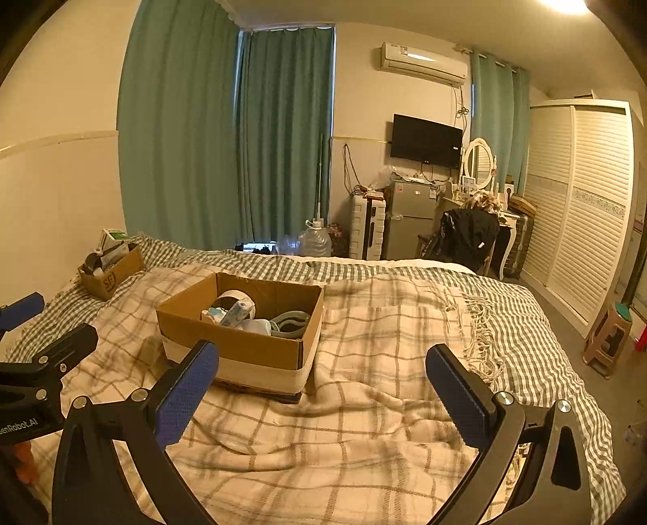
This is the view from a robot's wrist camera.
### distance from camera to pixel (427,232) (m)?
2.07

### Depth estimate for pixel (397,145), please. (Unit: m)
2.07

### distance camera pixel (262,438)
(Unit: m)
0.25

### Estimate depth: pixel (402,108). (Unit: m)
1.94

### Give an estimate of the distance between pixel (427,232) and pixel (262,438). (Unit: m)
2.16

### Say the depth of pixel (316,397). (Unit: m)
0.31

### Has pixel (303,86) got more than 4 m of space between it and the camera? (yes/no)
no

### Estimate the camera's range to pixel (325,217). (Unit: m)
2.48

